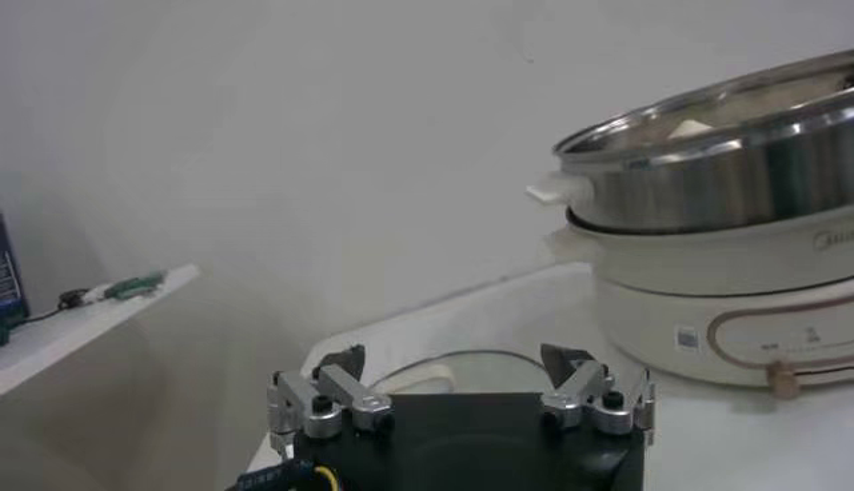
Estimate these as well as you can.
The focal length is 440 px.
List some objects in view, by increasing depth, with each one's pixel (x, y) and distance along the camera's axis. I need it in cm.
stainless steel steamer pot: [774, 144], 28.1 cm
white electric cooker: [714, 224], 31.5 cm
dark blue box: [14, 307], 60.8 cm

